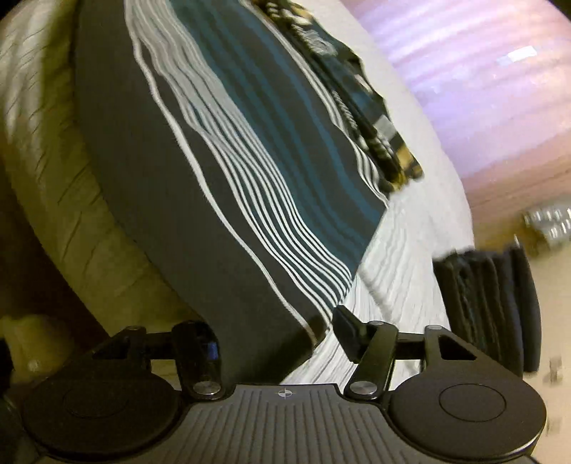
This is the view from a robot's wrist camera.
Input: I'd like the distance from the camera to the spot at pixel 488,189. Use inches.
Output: 64.0
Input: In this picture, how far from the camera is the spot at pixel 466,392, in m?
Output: 0.047
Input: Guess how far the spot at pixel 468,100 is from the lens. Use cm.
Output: 125.3
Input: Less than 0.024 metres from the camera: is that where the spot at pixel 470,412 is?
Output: Nope.
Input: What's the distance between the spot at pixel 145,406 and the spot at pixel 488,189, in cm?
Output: 236.1
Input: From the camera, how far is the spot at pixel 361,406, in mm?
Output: 50
